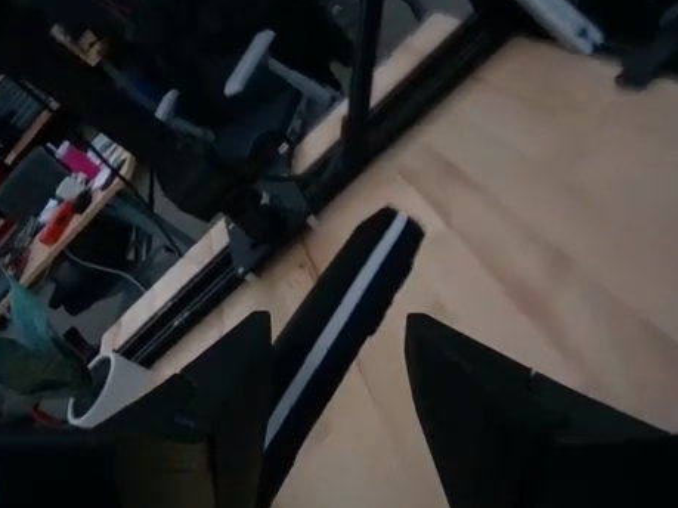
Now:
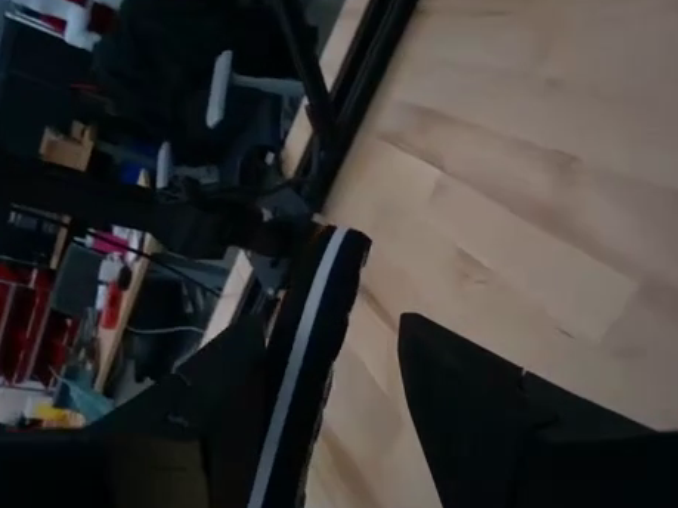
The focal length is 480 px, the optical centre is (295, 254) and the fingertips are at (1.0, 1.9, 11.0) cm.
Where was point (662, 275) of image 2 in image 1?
[608, 383]
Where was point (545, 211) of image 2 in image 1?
[528, 295]
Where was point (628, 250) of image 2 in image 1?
[588, 353]
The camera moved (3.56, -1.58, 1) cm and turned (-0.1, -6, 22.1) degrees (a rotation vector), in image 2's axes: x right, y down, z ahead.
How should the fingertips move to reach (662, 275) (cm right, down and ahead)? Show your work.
In image 1: (608, 383)
Lens distortion: small
With the camera's turn undone = (608, 383) rotated by (0.1, 6, -22.1) degrees = (713, 245)
Shift in x = 713 - 662 = 51 px
Pixels from centre = 713 - 295 = 418 px
Depth = (focal length * move right - pixels from centre * move ahead) / shift = (480 * 3.56 - 418 * 1) / 51 = (1708.8 - 418) / 51 = 1290.8 / 51 = 25.3 cm
Right of the camera ~ 19.6 cm
Down from the camera ~ 1.1 cm
Offset = (right, down, depth) - fingertips = (19.6, 1.1, 25.3) - (1.0, 1.9, 11.0) = (18.6, -0.8, 14.3) cm
Between the fingers? no
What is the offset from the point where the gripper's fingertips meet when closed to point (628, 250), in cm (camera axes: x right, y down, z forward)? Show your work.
In image 1: (588, 353)
Lens distortion: small
With the camera's turn undone = (588, 353) rotated by (0.1, 6, -22.1) degrees = (678, 223)
Shift in x = 678 - 628 = 50 px
Pixels from centre = 678 - 295 = 383 px
Depth = (focal length * move right - pixels from centre * move ahead) / shift = (480 * 3.56 - 383 * 1) / 50 = (1708.8 - 383) / 50 = 1325.8 / 50 = 26.5 cm
Right of the camera ~ 18.6 cm
Down from the camera ~ -0.2 cm
Offset = (right, down, depth) - fingertips = (18.6, -0.2, 26.5) - (1.0, 1.9, 11.0) = (17.6, -2.1, 15.5) cm
Between the fingers? no
